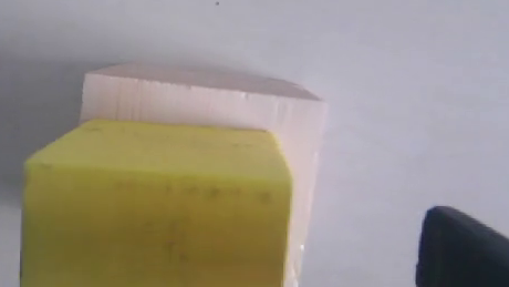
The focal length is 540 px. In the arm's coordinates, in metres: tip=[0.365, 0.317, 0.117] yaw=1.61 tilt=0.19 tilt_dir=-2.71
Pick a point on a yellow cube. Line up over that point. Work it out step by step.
Yellow cube: pixel (156, 223)
Where the gripper would land: (202, 249)
Gap right in the picture ≈ -0.010 m
Gap up in the picture ≈ 0.005 m
Picture right, in the arm's axes = (cos(yaw), sin(yaw)) = (cos(1.61), sin(1.61)) = (-0.039, 0.999)
Picture up, in the arm's axes = (-sin(yaw), cos(yaw)) = (-0.999, -0.039)
Move = gap right · picture right + gap up · picture up = -0.010 · (-0.039, 0.999) + 0.005 · (-0.999, -0.039) = (-0.005, -0.010) m
Goal = tip + move = (0.365, 0.317) + (-0.005, -0.010) = (0.360, 0.307) m
Length of the move = √((-0.005)² + (-0.010)²) = 0.011 m
Lined up to begin with (within 0.02 m)? 0.011 < 0.02, so yes
